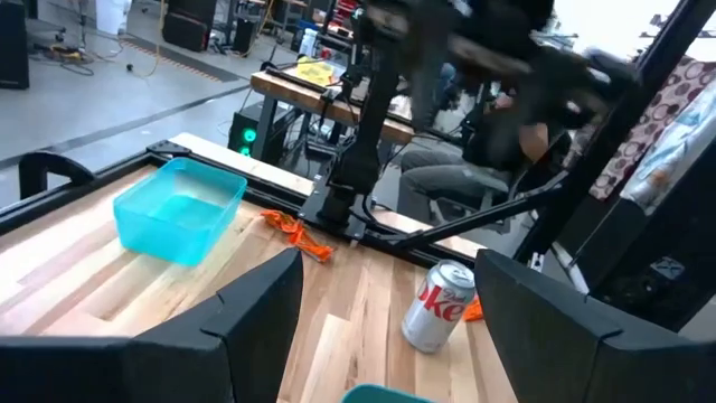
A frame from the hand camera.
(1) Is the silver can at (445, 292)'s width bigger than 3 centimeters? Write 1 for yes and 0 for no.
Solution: 1
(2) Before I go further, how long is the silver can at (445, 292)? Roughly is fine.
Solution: Estimated 13 centimeters.
